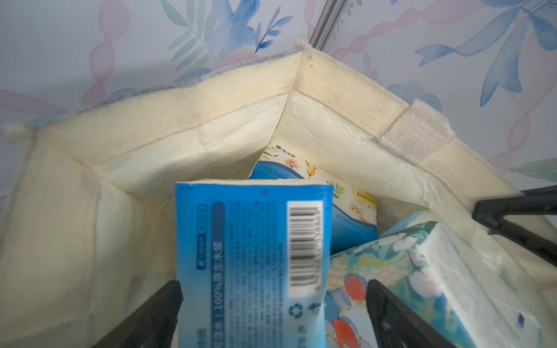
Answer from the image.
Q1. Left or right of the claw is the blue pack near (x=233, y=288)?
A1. left

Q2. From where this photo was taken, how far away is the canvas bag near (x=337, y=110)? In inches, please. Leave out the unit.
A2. 5.9

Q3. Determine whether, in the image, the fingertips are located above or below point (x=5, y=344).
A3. above

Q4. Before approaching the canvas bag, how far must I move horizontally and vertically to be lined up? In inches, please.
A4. right: 1.9 / up: 2.5

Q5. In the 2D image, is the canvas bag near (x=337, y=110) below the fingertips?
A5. no

